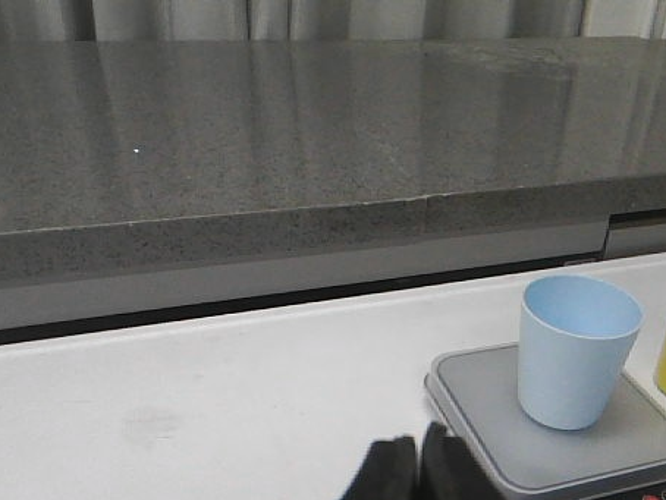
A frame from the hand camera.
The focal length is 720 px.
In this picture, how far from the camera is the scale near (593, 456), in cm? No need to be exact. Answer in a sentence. The scale near (593, 456) is at a depth of 46cm.
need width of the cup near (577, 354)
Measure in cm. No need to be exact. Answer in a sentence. Edge to edge, the cup near (577, 354) spans 7cm.
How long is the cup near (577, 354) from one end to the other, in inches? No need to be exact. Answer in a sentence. The overall length of the cup near (577, 354) works out to 4in.
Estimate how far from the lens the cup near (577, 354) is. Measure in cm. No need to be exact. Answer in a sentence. Looking through the camera, the cup near (577, 354) is about 43cm away.
